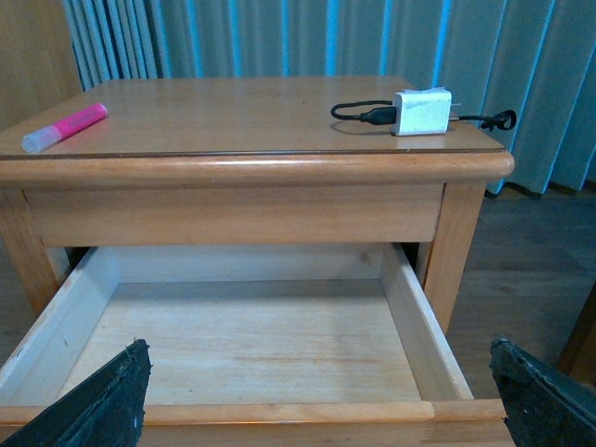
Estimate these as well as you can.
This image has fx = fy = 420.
The pink marker sits 15.3 inches from the gripper's fingertips.
Distance from the fingertips to the drawer seen at 305,366: 12.8 inches.
